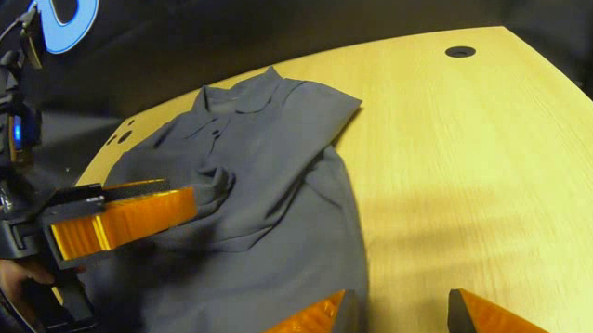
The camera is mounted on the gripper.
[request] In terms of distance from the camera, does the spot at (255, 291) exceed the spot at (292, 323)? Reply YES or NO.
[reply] YES
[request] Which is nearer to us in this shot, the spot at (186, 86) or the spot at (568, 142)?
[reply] the spot at (568, 142)
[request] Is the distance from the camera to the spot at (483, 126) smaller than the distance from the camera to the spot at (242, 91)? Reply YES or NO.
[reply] YES
